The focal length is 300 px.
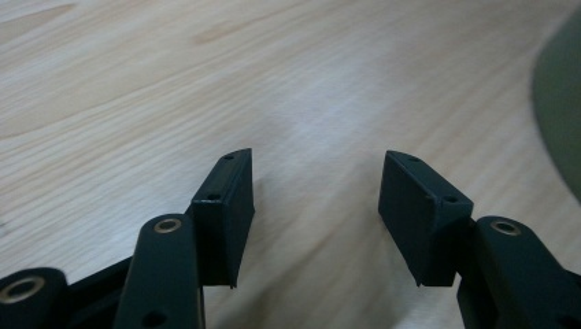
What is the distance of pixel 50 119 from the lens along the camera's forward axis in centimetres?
11.9

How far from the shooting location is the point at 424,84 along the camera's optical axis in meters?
0.136

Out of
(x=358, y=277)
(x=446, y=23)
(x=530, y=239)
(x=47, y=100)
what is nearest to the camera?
(x=530, y=239)

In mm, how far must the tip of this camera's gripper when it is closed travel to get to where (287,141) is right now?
21

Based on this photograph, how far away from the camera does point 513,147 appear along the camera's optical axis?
0.125m

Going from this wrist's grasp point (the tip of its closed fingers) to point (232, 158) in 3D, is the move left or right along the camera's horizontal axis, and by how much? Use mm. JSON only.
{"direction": "left", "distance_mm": 27}

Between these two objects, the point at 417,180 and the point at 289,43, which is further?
the point at 289,43

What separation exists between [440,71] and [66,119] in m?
0.165

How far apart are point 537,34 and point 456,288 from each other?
0.141 m

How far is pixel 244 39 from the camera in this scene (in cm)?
14.1

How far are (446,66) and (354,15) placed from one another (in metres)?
0.052

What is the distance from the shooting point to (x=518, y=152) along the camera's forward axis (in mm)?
125

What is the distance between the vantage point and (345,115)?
127mm

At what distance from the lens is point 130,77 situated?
129 millimetres

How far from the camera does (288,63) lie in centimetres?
13.7

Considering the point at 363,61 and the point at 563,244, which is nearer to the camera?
the point at 563,244

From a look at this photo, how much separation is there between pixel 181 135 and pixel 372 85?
8.5 cm

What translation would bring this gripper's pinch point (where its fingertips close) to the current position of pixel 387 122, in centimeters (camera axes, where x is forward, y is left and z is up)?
(1.3, -3.2, 2.5)

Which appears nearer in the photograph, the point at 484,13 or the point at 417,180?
the point at 417,180

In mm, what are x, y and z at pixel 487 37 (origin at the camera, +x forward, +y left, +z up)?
(151, -100, 65)

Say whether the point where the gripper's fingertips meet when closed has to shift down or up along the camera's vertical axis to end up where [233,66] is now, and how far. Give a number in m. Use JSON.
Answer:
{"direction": "up", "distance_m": 0.052}

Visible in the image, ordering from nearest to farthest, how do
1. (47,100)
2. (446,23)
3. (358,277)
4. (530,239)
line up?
1. (530,239)
2. (358,277)
3. (47,100)
4. (446,23)

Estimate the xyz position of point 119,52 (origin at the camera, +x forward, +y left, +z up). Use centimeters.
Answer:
(13.4, 7.7, 5.1)

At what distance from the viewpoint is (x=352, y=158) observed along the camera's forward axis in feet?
0.392

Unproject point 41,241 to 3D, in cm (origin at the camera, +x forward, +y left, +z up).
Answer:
(10.0, 8.5, -2.6)

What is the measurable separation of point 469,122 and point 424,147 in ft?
0.086
